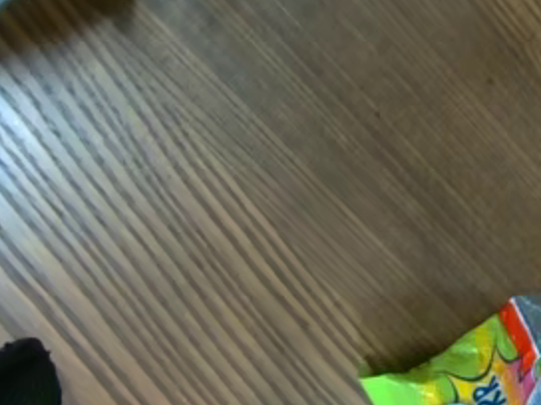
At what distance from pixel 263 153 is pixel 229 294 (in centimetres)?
6.1

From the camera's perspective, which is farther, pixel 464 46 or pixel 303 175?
pixel 303 175

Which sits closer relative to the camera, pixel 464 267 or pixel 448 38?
pixel 448 38

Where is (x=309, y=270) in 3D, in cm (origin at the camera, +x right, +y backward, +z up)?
(1.7, -26.9, -2.8)

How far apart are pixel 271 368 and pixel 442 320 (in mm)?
75

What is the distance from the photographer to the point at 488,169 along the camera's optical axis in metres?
0.250

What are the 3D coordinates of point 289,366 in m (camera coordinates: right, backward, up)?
(0.009, -0.281, -0.069)

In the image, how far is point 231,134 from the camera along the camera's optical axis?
25.8cm

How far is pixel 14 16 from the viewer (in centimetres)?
25.5

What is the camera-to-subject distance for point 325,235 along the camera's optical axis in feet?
0.867

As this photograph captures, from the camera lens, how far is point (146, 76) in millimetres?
256

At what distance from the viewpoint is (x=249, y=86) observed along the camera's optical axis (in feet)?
0.827

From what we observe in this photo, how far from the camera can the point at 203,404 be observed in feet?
0.951

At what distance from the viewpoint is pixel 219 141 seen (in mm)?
259

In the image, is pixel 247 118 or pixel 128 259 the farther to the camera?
pixel 128 259

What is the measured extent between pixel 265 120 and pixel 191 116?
2.8cm

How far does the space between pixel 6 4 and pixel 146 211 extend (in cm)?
9.3

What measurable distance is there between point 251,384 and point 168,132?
11.2cm

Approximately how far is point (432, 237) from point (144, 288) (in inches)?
4.70

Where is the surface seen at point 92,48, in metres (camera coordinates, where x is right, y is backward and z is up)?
(-0.066, -0.255, 0.059)

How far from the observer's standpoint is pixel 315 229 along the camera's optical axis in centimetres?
26.4
